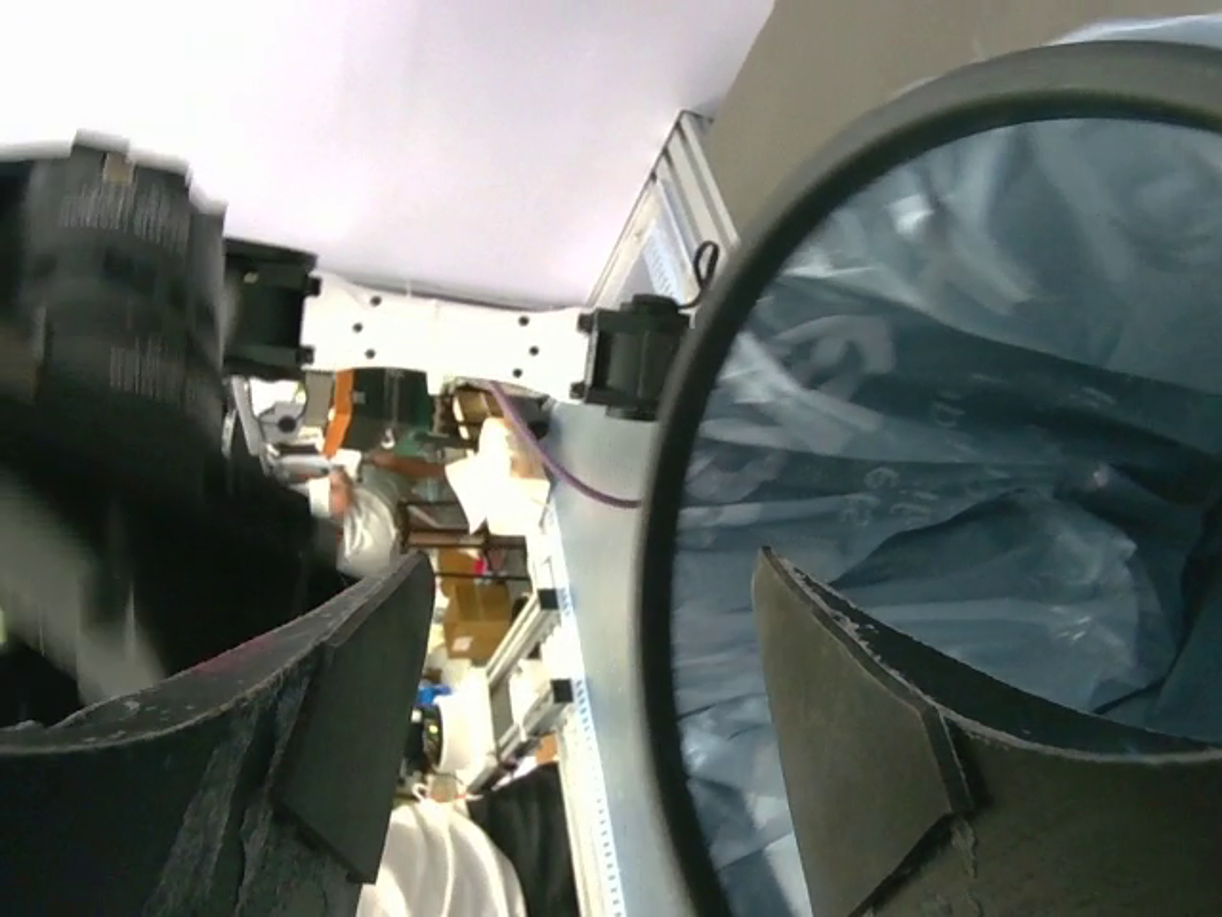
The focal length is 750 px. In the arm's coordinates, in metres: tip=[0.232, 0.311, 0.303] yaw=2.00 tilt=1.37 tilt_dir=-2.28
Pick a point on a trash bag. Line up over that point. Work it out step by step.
Trash bag: at (961, 421)
Going straight down, the gripper lands at: (1143, 591)
Offset right in the image: about -0.017 m
Offset up in the image: about 0.053 m
Image right, in the arm's axes = (cos(yaw), sin(yaw)) = (cos(2.00), sin(2.00)) = (-0.416, 0.909)
Image up, in the arm's axes = (-sin(yaw), cos(yaw)) = (-0.909, -0.416)
Move = offset right * image right + offset up * image up = -0.017 * (-0.416, 0.909) + 0.053 * (-0.909, -0.416) = (-0.041, -0.038) m
Goal = tip + move = (0.232, 0.311) + (-0.041, -0.038) = (0.191, 0.273) m
Distance to move = sqrt((-0.041)^2 + (-0.038)^2) = 0.056 m
Already lined up (within 0.02 m)? 0.056 >= 0.02, so no
